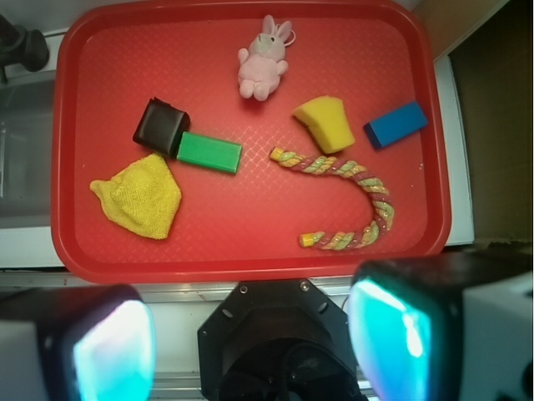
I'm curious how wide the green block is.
0.030 meters
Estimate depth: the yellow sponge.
0.259 meters
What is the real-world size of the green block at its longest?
0.060 meters
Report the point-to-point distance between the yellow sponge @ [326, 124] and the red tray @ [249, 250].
0.143 meters
